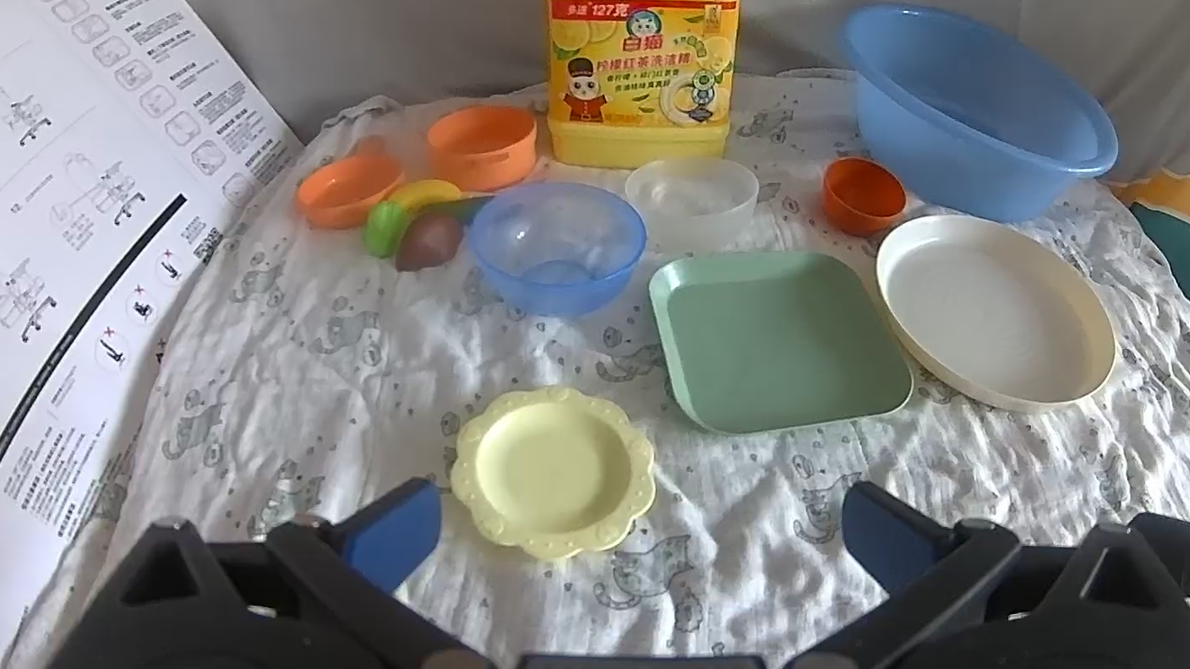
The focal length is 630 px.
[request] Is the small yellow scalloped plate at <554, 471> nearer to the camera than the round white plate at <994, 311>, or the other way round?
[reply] small yellow scalloped plate
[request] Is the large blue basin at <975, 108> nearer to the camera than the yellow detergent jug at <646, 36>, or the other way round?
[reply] yellow detergent jug
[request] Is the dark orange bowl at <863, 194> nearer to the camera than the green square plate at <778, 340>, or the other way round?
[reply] green square plate
